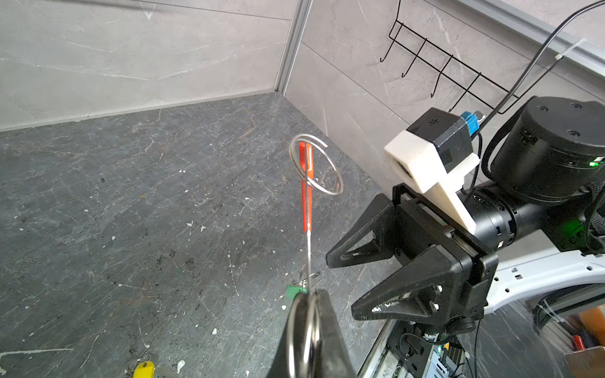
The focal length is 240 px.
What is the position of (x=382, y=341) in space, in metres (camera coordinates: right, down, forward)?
(0.149, 0.260, 0.455)

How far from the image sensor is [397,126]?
70.7 centimetres

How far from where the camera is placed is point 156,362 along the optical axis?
340 millimetres

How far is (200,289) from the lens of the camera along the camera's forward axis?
0.409 m

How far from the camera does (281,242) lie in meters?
0.511

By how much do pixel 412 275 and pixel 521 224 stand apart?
0.357 ft

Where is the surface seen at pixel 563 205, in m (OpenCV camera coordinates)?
(0.224, 0.013, 0.196)

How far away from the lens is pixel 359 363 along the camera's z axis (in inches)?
16.48

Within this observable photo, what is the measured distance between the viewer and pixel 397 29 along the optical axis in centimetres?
60.8

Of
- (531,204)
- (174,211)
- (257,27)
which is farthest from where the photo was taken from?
(257,27)

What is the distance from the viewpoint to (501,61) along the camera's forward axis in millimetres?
494

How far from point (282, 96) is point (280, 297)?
2.227 feet

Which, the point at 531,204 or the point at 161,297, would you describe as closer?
the point at 531,204

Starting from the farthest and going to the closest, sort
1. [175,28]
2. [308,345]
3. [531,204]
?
[175,28] → [531,204] → [308,345]

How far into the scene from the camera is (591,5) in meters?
0.362

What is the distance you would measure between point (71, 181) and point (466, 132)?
0.597 meters

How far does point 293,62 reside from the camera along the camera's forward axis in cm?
86.8

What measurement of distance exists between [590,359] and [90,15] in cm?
121.8

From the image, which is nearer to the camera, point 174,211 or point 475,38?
point 174,211

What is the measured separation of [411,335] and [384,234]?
0.341 metres

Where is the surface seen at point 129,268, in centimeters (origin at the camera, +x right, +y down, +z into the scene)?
(-26.8, 11.4, 39.5)

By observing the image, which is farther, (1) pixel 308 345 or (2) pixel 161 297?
(2) pixel 161 297
